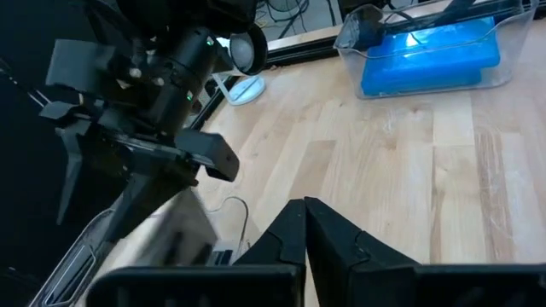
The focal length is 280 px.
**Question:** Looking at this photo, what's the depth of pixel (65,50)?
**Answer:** 199 mm

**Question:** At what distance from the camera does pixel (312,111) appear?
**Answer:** 564 mm

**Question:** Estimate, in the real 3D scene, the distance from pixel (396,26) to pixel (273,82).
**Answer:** 310 mm

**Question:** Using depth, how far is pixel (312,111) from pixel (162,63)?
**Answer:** 369 mm

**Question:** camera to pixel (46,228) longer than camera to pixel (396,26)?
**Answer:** yes

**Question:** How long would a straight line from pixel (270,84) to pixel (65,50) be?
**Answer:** 556 mm

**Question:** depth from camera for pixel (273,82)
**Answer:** 725 mm

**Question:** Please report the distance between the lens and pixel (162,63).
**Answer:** 238 mm

